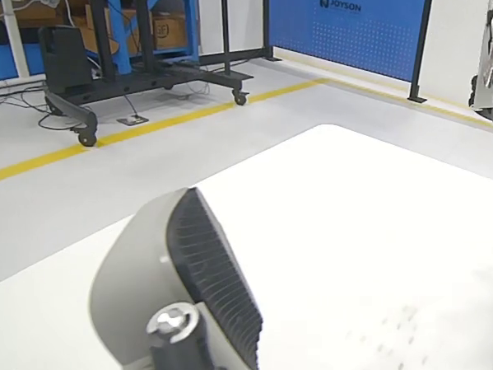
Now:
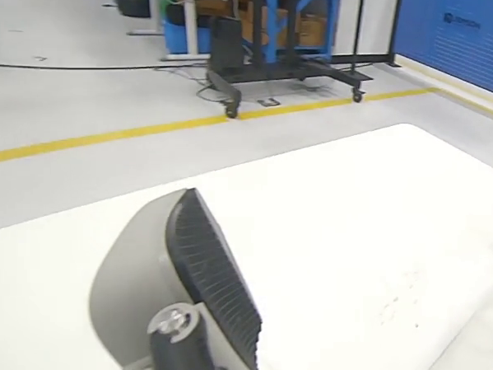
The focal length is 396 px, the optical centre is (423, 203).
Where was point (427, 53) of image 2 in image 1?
[307, 43]
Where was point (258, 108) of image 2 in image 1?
[120, 129]
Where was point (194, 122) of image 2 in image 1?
[43, 159]
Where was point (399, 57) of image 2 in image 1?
[277, 49]
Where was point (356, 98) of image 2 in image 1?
[239, 101]
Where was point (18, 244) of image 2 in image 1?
out of view
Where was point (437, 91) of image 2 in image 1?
[326, 82]
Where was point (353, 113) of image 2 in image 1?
[239, 118]
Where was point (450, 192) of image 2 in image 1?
[409, 192]
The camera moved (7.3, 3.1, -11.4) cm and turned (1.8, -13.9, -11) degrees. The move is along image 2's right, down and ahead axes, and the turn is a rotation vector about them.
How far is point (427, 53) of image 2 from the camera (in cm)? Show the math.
Same point in image 1: (307, 43)
Lens distortion: small
With the camera's turn undone = (307, 43) rotated by (-1.8, 13.9, 11) degrees = (436, 53)
Parallax in x = 436 - 427 = 9 px, too small to triangulate
Estimated depth ≈ 383.5 cm
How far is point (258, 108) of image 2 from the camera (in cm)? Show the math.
Same point in image 1: (120, 129)
Lens distortion: too large to triangulate
Estimated depth ≈ 240.9 cm
